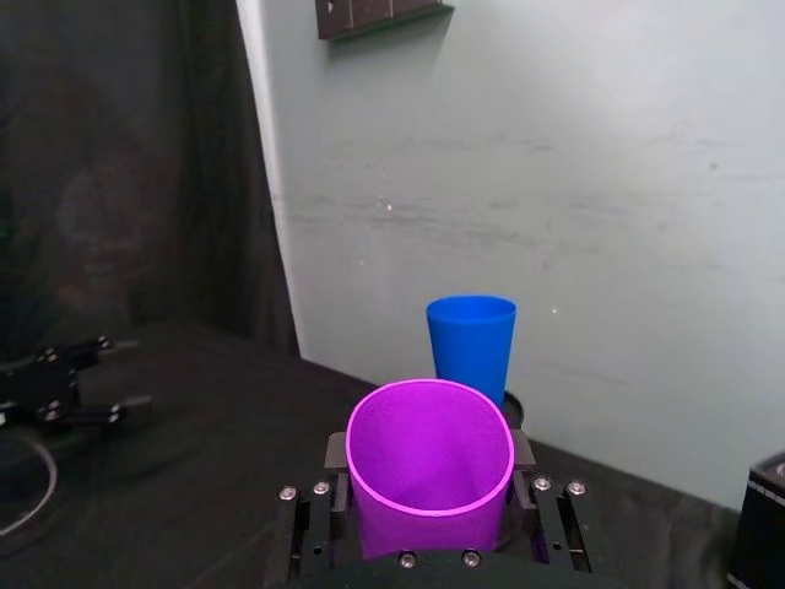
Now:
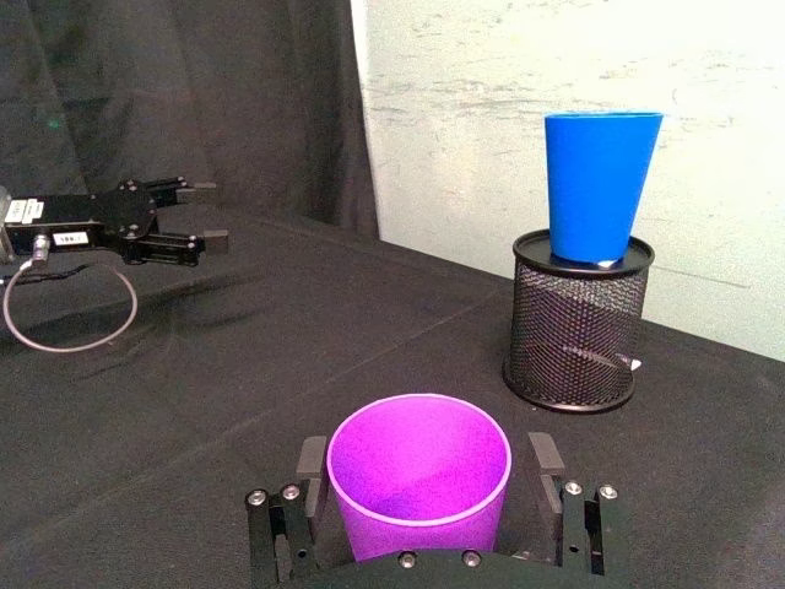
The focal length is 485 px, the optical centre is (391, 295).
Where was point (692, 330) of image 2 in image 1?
[587, 421]
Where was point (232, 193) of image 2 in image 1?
[150, 307]
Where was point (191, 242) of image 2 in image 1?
[114, 414]
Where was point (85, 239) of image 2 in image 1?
[3, 420]
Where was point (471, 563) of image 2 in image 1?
on the gripper
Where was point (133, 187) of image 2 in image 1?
[52, 356]
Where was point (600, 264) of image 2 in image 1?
hidden
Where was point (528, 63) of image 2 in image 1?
[428, 189]
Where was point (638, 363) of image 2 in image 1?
hidden
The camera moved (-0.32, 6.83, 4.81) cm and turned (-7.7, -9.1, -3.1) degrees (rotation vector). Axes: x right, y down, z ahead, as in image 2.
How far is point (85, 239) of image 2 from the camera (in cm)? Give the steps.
In image 1: (3, 420)
Lens distortion: small
Without the rotation = (3, 420) rotated by (7.7, 9.1, 3.1) degrees = (119, 327)
Parallax in y = 327 - 239 = 88 px
Pixels from centre = 327 - 295 = 32 px
Depth = (focal length × move down - pixels from centre × move ahead) / parallax = (485 × 6.83 - 32 × 4.81) / 88 = (3312.55 - 153.92) / 88 = 3158.63 / 88 = 35.9 cm
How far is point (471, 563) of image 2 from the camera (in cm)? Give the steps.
In image 1: it moves with the camera, so can't triangulate
Depth by eye ≈ 10.2 cm
